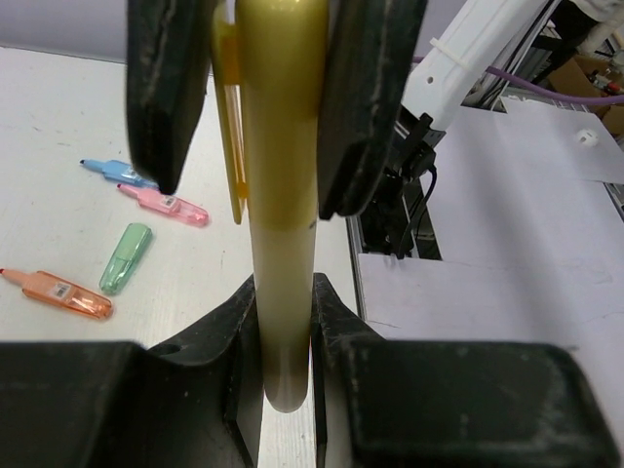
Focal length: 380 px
Between the surface at <395, 259> and the surface at <507, 39>, the lens is nearest to the surface at <507, 39>.
Looking at the surface at <151, 322> and the surface at <618, 257>, the one further back is the surface at <618, 257>.
Looking through the camera, the surface at <74, 272> is about 16 in away.
The estimated distance from the surface at <618, 257> to the surface at <74, 272> is 30 in.
Relative to the camera, the surface at <105, 253> sits at a depth of 16 in.
The picture puts the surface at <455, 22> at a depth of 15 in.
